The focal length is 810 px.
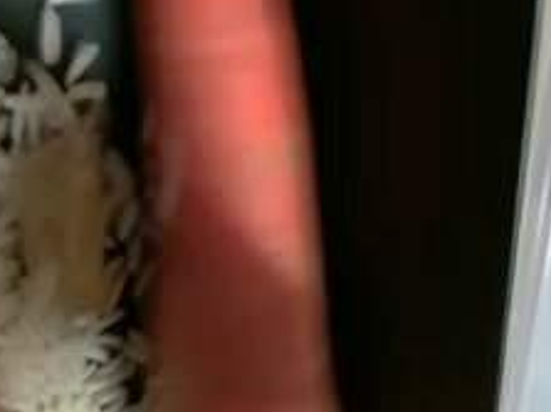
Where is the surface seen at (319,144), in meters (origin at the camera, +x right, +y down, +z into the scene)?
(0.006, -0.009, 0.114)

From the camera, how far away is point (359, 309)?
0.392 feet

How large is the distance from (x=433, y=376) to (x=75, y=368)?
0.050 meters

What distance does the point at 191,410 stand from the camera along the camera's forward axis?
115 mm

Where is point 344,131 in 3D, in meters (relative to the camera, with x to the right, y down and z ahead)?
(0.009, -0.010, 0.110)

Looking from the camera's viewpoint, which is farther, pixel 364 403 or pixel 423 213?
pixel 364 403

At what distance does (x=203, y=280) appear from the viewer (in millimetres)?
110

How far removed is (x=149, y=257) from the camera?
11.6cm

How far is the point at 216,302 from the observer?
111 mm

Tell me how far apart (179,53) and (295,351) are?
0.146ft

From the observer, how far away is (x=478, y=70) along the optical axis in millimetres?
92

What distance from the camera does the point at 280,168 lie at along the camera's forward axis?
0.109m

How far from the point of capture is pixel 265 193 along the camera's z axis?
0.108m

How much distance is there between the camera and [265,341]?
0.112 meters

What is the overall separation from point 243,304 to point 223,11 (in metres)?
0.039

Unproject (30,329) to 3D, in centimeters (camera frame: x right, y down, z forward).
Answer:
(-3.3, 1.6, 10.5)

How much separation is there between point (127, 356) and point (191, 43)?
0.049 meters

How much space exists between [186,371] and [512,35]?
63 millimetres
